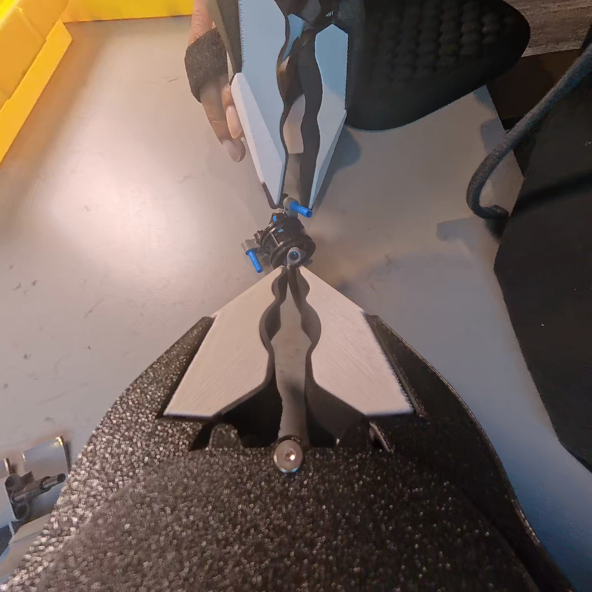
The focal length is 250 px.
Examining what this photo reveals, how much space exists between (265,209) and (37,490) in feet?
0.684

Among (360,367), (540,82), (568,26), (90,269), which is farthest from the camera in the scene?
(568,26)

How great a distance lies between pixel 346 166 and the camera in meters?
0.198

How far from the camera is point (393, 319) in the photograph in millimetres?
158

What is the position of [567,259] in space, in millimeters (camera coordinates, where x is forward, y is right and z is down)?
(125, 135, -18)

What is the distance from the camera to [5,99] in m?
0.213

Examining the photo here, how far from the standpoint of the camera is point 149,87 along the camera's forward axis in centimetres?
24.6

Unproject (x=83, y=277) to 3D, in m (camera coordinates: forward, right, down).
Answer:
(0.185, -0.154, -0.013)

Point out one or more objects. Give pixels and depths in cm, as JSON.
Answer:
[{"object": "small spool-shaped assembly", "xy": [285, 238], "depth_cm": 14.8}, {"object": "grey worktop", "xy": [92, 222], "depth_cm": 20.0}]

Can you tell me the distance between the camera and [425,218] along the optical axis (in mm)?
178

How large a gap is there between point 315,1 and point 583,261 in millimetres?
193

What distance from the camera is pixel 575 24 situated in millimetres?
1193

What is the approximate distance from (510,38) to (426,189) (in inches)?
5.93

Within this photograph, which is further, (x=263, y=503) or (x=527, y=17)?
(x=527, y=17)

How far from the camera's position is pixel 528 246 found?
0.473ft

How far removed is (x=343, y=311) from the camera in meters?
0.100

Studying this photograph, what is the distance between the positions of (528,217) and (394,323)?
0.096 metres
